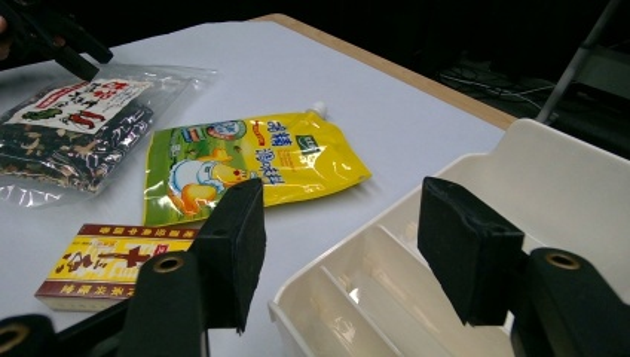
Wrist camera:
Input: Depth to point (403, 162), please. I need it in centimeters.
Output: 34.2 cm
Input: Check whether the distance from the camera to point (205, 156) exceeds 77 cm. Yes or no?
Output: no
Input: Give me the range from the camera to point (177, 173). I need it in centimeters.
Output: 29.4 cm
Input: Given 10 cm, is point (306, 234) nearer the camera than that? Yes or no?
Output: no
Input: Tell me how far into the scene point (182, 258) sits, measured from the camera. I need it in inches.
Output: 2.7 in
